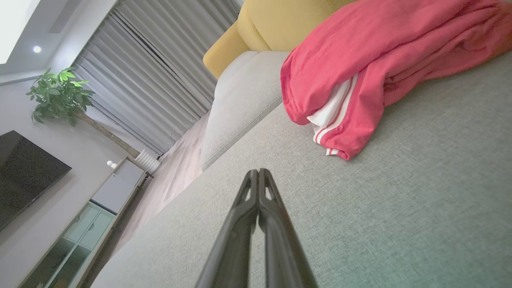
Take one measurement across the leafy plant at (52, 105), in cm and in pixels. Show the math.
True size: about 77.9 cm
Opposite edges: (39, 122), (76, 77)
Size in pixels = sqrt((76 - 39)^2 + (122 - 77)^2) = 58 px
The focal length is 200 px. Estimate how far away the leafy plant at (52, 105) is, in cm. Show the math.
Depth = focal length * true size / size in pixels = 200 * 77.9 / 58 = 268.6 cm
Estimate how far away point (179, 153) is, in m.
2.827
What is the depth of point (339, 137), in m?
0.201
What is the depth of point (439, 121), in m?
0.159
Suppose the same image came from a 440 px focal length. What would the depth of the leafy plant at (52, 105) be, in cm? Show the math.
Depth = focal length * true size / size in pixels = 440 * 77.9 / 58 = 591.0 cm
